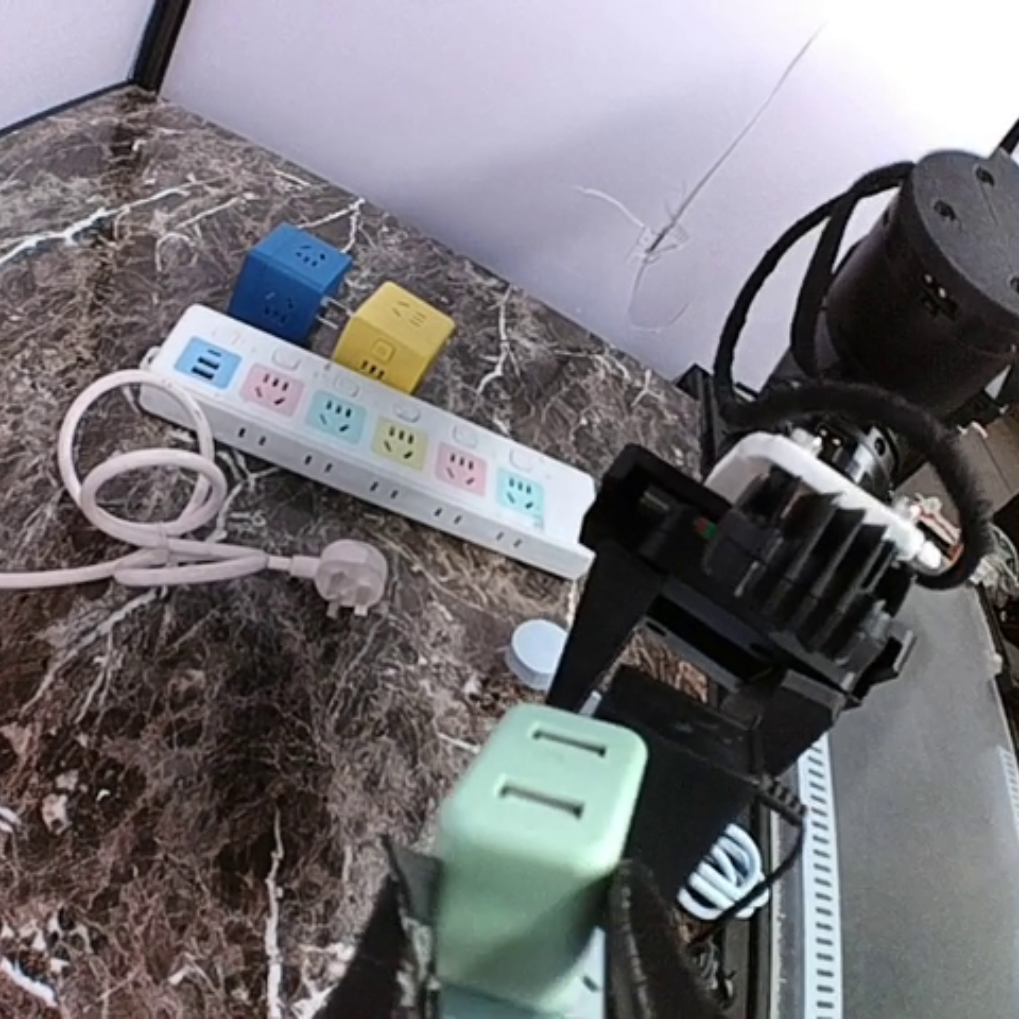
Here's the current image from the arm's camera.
Query: distance from camera to the dark blue socket cube? Measure in cm. Leave out the unit.
Result: 43.9
Query: distance from camera to the plug seen at column 353, row 567? Measure in cm. Leave out the unit.
Result: 35.8
Query: width check, the plug seen at column 353, row 567 vs 2 centimeters: is it wider
Answer yes or no.
Result: Yes.
